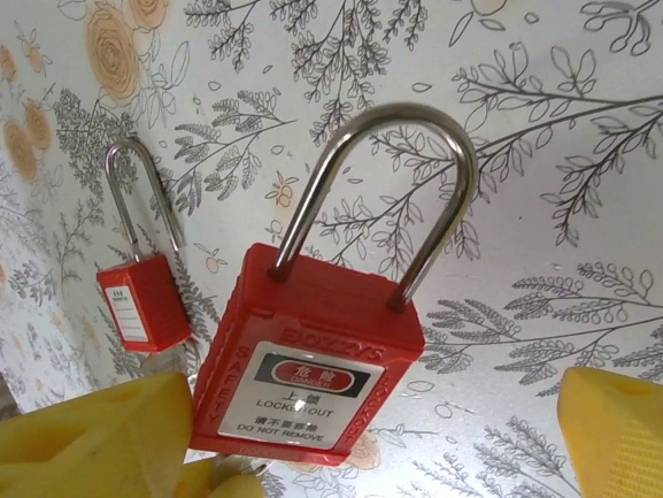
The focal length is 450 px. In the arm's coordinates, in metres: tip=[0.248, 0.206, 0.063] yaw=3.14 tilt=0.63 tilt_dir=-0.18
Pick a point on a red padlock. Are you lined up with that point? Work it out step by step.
Red padlock: at (305, 349)
Spot straight below the gripper: (376, 392)
Error right in the image ~ -0.007 m
Error up in the image ~ 0.016 m
Image right, in the arm's axes = (cos(yaw), sin(yaw)) = (cos(3.14), sin(3.14)) = (-1.000, 0.002)
Image up, in the arm's axes = (-sin(yaw), cos(yaw)) = (-0.002, -1.000)
Move = error right * image right + error up * image up = -0.007 * (-1.000, 0.002) + 0.016 * (-0.002, -1.000) = (0.007, -0.016) m
Goal = tip + move = (0.248, 0.206) + (0.007, -0.016) = (0.255, 0.190) m
Distance to move = sqrt(0.007**2 + (-0.016)**2) = 0.017 m
Lined up (within 0.02 m)? 0.017 < 0.02, so yes
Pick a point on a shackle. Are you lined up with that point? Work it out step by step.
Shackle: at (391, 166)
Spot straight below the gripper: (376, 392)
Error right in the image ~ -0.028 m (as if seen from straight overhead; perspective puts the point's pixel right of the landing spot)
Error up in the image ~ 0.036 m
Image right, in the arm's axes = (cos(yaw), sin(yaw)) = (cos(3.14), sin(3.14)) = (-1.000, 0.002)
Image up, in the arm's axes = (-sin(yaw), cos(yaw)) = (-0.002, -1.000)
Move = error right * image right + error up * image up = -0.028 * (-1.000, 0.002) + 0.036 * (-0.002, -1.000) = (0.028, -0.036) m
Goal = tip + move = (0.248, 0.206) + (0.028, -0.036) = (0.276, 0.170) m
Distance to move = sqrt(0.028**2 + (-0.036)**2) = 0.046 m
Lined up (within 0.02 m)? 0.046 >= 0.02, so no
